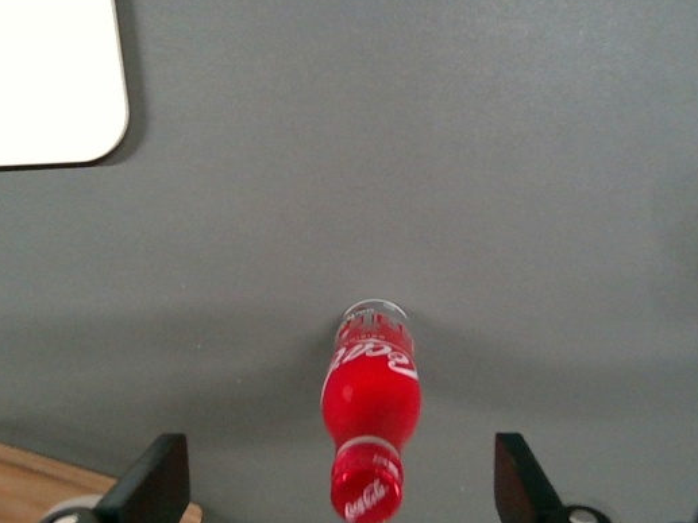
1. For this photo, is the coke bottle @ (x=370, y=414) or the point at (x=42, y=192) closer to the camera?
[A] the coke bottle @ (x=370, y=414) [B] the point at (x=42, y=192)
[A] the coke bottle @ (x=370, y=414)
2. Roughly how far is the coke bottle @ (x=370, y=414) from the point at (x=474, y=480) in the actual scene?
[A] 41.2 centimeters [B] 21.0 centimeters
[B] 21.0 centimeters
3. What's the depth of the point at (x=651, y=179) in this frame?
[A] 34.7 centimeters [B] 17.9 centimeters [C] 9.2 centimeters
[A] 34.7 centimeters
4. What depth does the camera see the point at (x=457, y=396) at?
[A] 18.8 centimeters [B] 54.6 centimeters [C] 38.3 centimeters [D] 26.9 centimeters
[C] 38.3 centimeters
